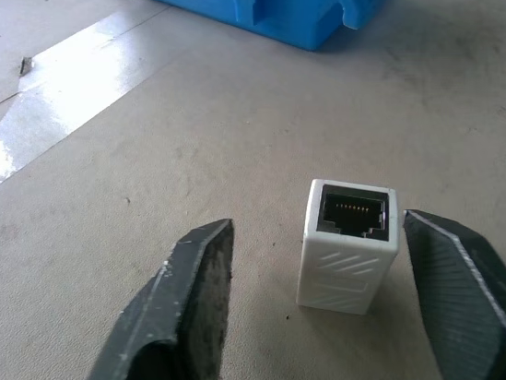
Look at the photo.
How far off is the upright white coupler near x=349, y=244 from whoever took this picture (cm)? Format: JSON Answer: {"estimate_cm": 7.8}
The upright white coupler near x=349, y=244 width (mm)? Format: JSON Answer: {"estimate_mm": 21}
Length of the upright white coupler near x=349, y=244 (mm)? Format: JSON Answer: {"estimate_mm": 36}
